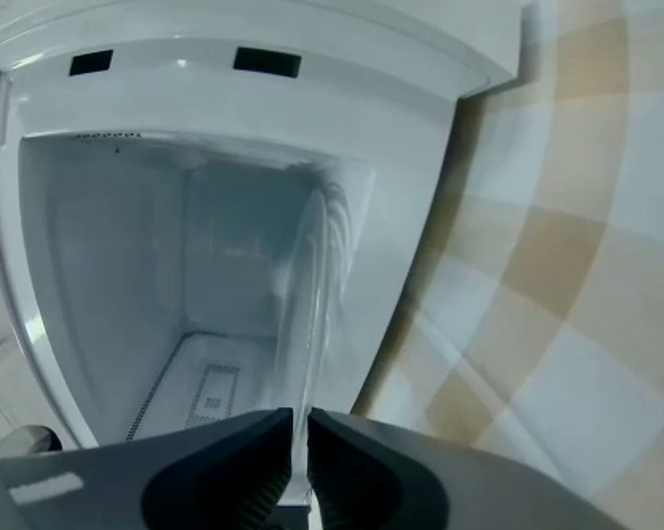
Find the distance between the spot at pixel (x=269, y=352) and the camera.
=> 15 in
Find the distance between the spot at pixel (x=443, y=430) and the camera.
=> 4 in
Find the distance between the spot at pixel (x=386, y=315) and the camera.
=> 5 in
Find the distance between the spot at pixel (x=124, y=436) and the camera.
=> 6 in
Find the distance between the spot at pixel (x=137, y=115) and the camera.
=> 3 in
